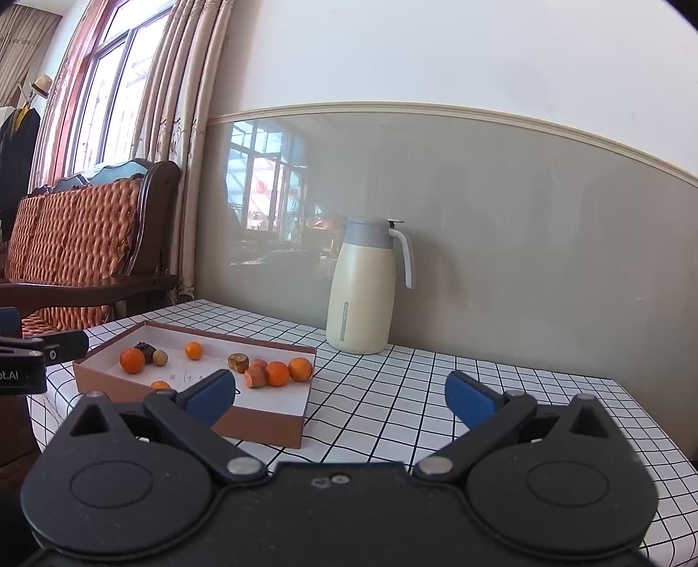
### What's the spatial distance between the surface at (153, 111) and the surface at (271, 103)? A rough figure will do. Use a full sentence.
The surface at (153, 111) and the surface at (271, 103) are 43 cm apart.

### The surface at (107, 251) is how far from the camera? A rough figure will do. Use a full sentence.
The camera sees the surface at (107, 251) at a depth of 77 cm.

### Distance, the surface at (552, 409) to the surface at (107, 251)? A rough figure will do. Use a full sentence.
The segment joining the surface at (552, 409) and the surface at (107, 251) has a length of 104 cm.

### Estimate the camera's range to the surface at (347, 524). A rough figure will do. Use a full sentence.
Along the camera's viewing axis, the surface at (347, 524) is 4 cm out.

